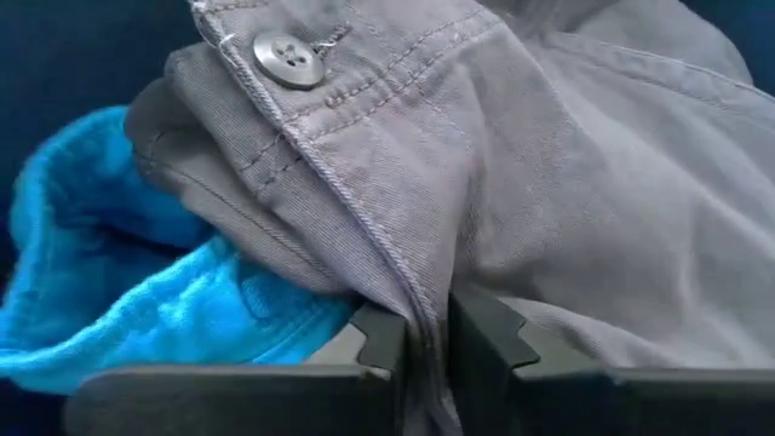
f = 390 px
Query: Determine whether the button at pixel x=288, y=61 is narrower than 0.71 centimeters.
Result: No
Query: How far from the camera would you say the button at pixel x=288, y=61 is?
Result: About 0.09 meters
